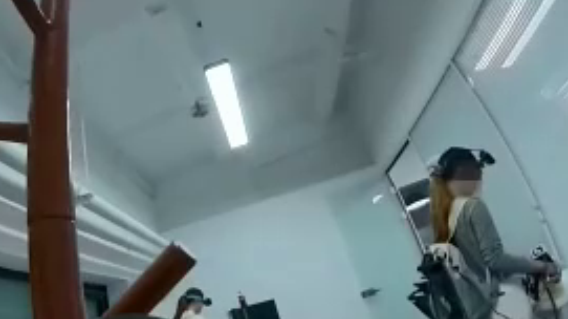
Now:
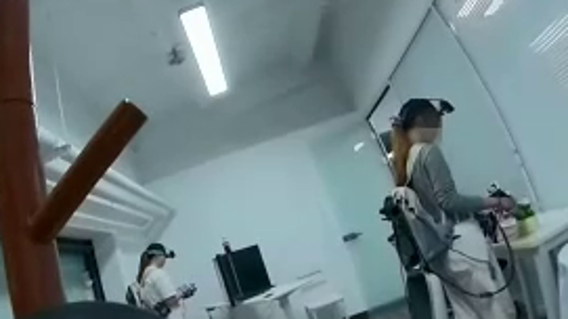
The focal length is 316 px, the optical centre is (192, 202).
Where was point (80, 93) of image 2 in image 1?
[105, 140]
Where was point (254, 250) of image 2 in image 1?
[270, 305]
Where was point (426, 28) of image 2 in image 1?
[445, 82]
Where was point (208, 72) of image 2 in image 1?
[230, 125]
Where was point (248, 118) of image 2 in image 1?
[268, 171]
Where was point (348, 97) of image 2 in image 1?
[368, 151]
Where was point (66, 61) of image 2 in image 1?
[92, 109]
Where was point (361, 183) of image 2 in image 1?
[379, 238]
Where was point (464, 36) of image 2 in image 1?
[481, 89]
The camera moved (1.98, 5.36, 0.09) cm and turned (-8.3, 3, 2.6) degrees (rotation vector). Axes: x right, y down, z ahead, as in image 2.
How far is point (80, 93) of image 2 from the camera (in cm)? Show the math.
Match in image 1: (105, 140)
Lens distortion: too large to triangulate
Estimated depth ~ 335.7 cm
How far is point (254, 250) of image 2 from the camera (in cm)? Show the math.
Match in image 1: (270, 305)
Lens distortion: small
Without the rotation = (270, 305) rotated by (8.3, -3, -2.6) degrees = (254, 252)
Shift in y = 252 - 250 = 2 px, too small to triangulate
Estimated depth ~ 326.5 cm
